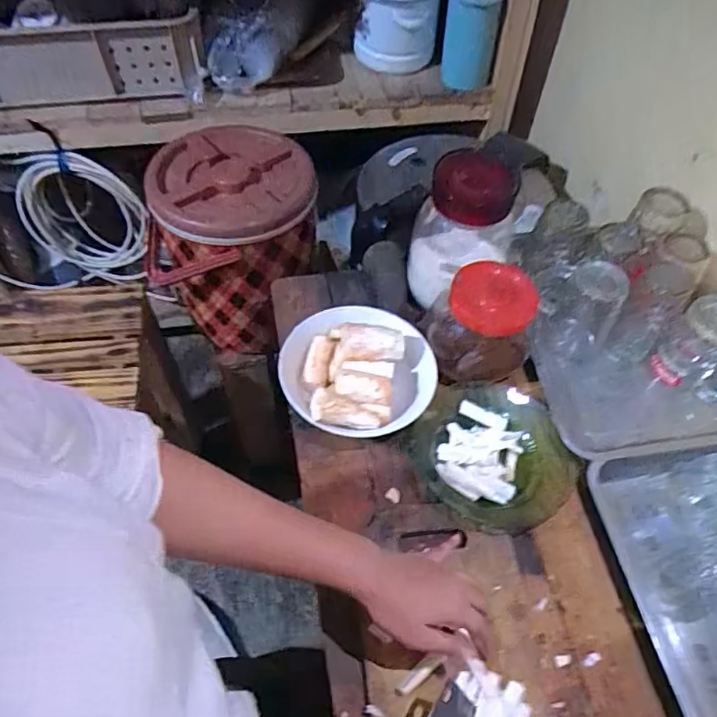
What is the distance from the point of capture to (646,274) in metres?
0.73

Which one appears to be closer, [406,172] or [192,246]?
[192,246]

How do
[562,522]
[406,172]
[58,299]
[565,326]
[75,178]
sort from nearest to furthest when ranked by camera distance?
[562,522] < [565,326] < [58,299] < [406,172] < [75,178]

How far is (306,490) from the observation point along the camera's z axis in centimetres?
63.7

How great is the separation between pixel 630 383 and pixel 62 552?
2.331 feet

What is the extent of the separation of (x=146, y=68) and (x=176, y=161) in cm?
35.7

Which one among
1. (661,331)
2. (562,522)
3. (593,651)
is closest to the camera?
(593,651)

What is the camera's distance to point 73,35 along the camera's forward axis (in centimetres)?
116.1

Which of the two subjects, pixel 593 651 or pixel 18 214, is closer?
pixel 593 651

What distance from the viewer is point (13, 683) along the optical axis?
0.17 metres

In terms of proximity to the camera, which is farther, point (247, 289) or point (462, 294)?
point (247, 289)

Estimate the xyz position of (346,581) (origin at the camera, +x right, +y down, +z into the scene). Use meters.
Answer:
(-0.009, 0.188, 0.439)

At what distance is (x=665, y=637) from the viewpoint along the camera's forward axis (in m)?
0.56

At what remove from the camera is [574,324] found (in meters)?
0.79

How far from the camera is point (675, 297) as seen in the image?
66.5 cm

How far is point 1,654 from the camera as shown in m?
0.18

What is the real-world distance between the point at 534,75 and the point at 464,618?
1.14 m

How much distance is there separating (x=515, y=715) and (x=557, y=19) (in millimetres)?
1240

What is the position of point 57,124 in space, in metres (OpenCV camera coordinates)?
(-0.602, -0.457, 1.187)

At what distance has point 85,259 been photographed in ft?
4.73

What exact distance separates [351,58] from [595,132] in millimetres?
546

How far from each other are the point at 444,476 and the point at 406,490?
0.05m

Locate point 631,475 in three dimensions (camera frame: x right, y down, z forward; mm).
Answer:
(341, 150, 665)
